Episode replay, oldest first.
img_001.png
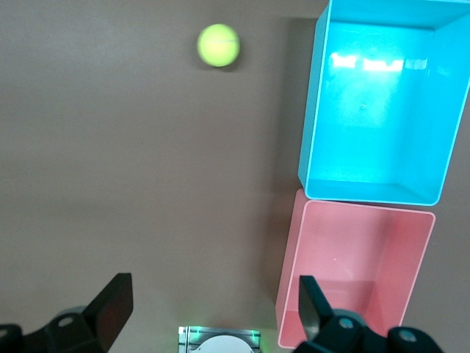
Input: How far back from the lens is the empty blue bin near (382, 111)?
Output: 22.0 inches
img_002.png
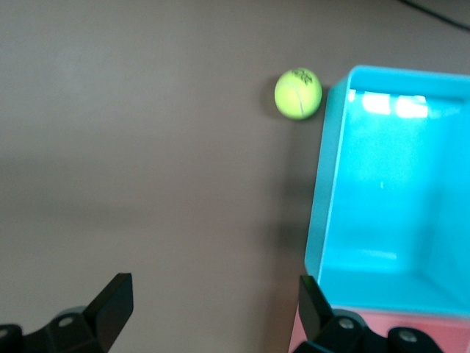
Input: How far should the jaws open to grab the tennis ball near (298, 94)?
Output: 2.7 inches
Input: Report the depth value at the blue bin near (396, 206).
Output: 19.0 inches
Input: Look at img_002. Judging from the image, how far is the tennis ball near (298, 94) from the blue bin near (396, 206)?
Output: 10.5 inches
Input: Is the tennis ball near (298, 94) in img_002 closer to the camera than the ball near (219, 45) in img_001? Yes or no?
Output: yes
